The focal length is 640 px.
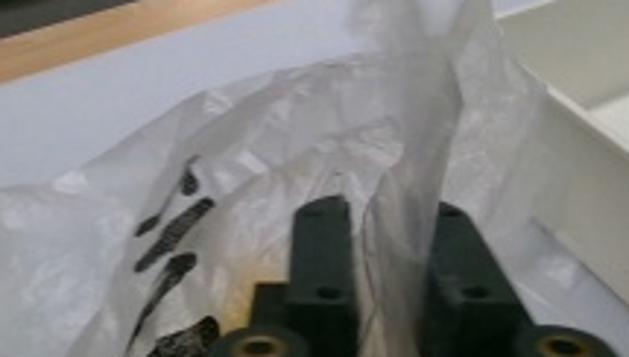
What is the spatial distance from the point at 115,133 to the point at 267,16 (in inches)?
6.39

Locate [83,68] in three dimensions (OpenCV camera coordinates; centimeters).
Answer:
(-15.8, -7.5, 43.7)

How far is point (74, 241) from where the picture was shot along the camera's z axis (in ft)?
0.911

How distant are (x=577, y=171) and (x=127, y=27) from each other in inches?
14.14

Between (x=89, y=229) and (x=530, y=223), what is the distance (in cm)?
21.5

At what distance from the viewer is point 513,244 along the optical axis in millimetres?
313

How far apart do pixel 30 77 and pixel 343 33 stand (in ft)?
0.717

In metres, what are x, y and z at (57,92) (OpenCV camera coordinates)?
(-0.168, -0.056, 0.416)

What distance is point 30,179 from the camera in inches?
13.94

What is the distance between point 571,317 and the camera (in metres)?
0.283

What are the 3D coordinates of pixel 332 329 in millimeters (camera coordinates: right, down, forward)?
(2, 19, 79)

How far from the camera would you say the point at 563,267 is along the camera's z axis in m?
0.304

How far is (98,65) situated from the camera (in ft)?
1.440

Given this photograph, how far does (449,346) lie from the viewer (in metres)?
0.078

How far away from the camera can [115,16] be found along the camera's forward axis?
519 millimetres

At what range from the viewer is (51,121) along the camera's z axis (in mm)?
394

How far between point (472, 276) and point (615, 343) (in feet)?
0.745
